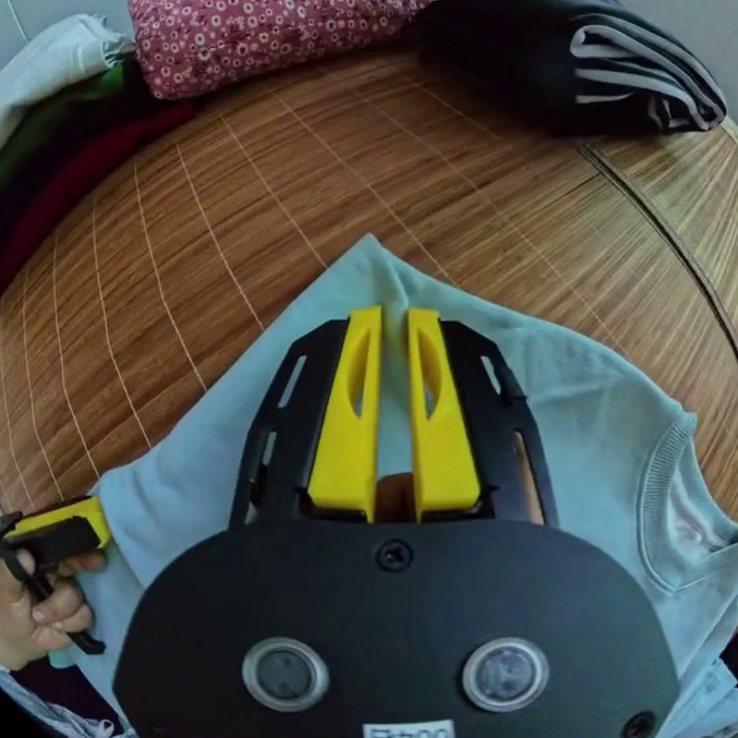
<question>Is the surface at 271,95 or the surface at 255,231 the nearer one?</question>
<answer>surface at 255,231</answer>
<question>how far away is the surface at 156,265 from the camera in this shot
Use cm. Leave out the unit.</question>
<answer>23</answer>
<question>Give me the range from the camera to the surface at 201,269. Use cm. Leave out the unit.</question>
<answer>22</answer>
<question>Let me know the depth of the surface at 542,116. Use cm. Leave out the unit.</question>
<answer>21</answer>
